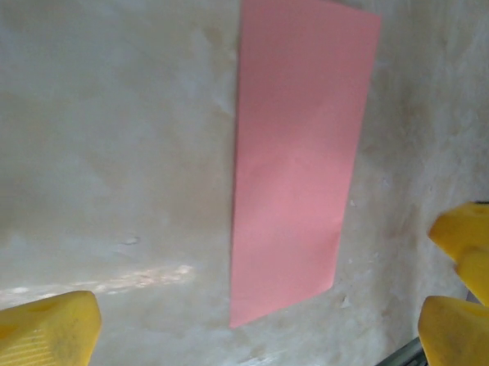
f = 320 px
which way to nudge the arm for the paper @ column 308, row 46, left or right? right
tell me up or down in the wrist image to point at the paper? up
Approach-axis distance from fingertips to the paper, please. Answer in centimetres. 14.2
